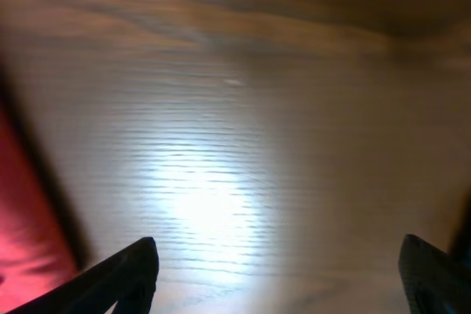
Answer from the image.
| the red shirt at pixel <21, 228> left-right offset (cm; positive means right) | -16.0 |
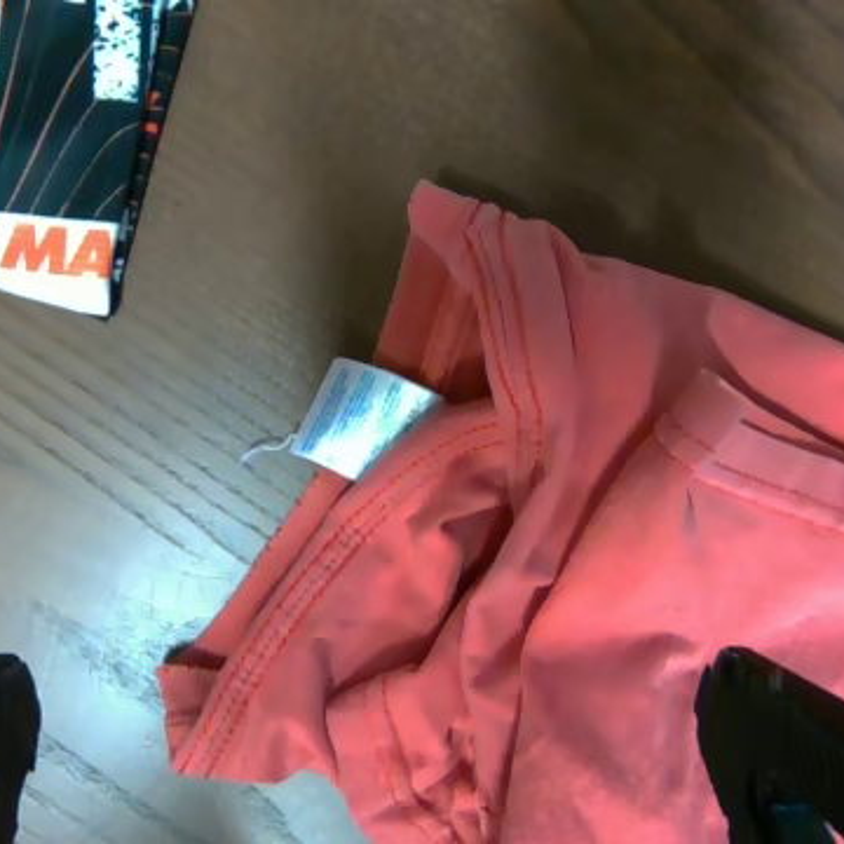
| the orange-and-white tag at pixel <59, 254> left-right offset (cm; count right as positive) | -8.2 |
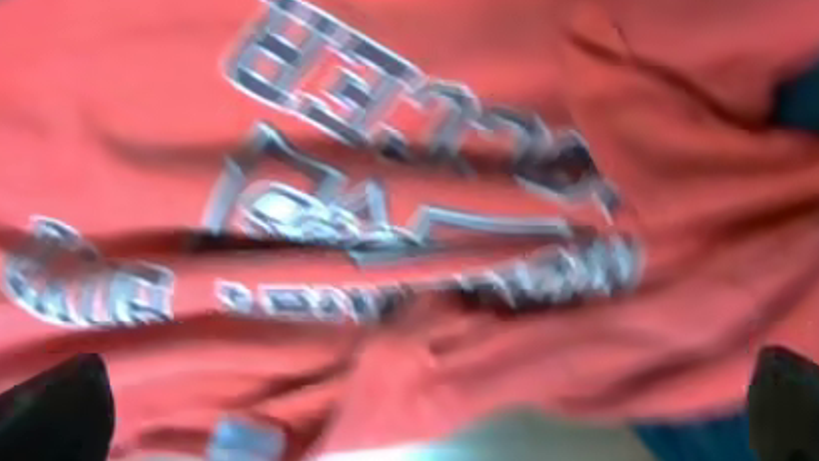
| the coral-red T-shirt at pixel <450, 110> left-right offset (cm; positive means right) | +1.0 |
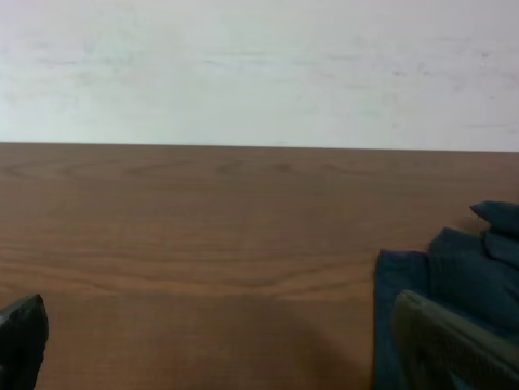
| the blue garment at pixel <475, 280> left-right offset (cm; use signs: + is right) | +21.9 |
